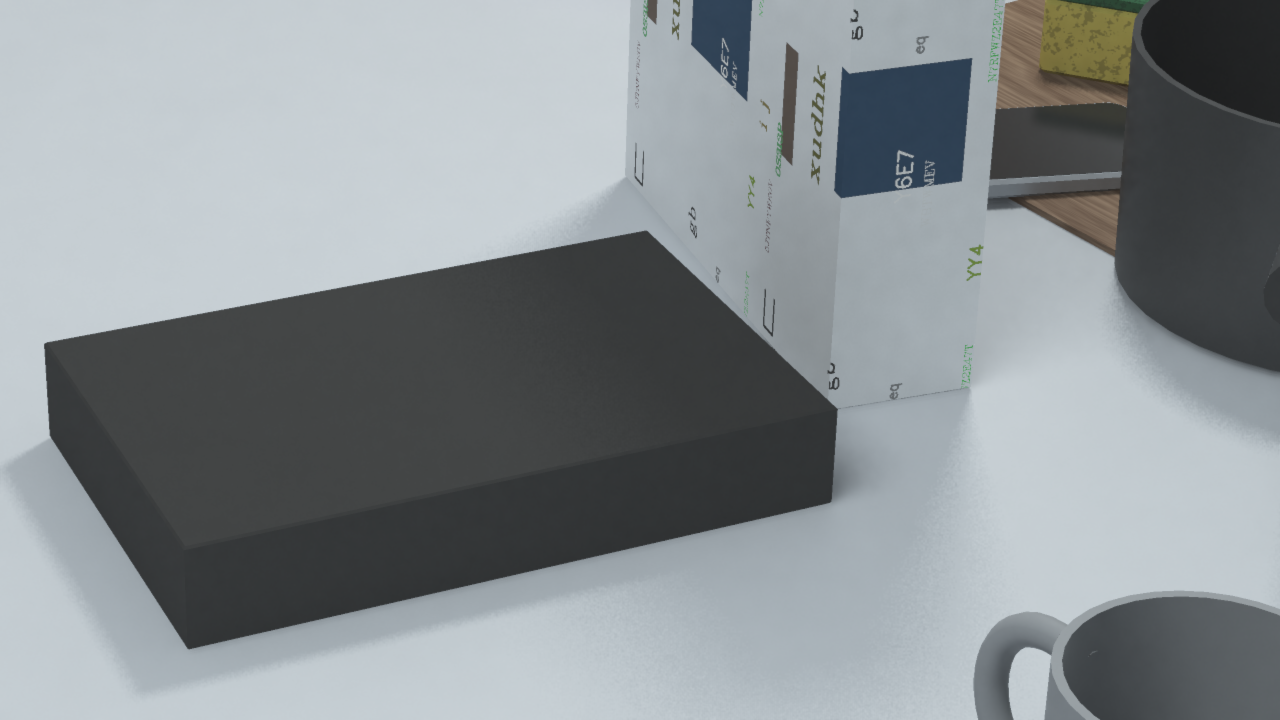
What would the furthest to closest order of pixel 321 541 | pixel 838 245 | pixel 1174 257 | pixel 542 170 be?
pixel 542 170, pixel 1174 257, pixel 838 245, pixel 321 541

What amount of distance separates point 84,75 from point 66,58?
0.020 m

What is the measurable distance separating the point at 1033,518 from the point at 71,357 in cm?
32.6

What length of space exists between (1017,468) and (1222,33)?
24.7cm

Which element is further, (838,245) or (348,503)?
(838,245)

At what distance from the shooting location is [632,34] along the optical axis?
4.277ft

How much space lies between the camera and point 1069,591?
107.2cm

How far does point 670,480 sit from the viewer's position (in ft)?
3.543

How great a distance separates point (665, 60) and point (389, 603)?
30.5 centimetres

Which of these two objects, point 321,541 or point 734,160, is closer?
point 321,541

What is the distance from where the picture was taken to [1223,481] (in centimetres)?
113.7

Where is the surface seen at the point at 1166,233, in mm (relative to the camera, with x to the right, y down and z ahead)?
(192, -46, 1214)

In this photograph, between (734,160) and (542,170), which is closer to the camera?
(734,160)

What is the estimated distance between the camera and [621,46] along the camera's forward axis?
4.769 feet

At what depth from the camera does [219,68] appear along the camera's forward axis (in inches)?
55.87

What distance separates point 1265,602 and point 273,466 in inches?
12.62

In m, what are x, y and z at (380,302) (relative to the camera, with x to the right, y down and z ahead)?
(-0.090, -0.020, 1.153)

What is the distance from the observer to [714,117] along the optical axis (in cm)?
123.3

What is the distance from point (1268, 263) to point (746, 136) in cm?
19.2

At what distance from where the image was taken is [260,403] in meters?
1.088

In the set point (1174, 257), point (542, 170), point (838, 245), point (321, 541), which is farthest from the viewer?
point (542, 170)

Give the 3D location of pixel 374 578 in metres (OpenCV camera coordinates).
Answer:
(-0.083, 0.069, 1.045)

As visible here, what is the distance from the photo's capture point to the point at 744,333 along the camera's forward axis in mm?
1141
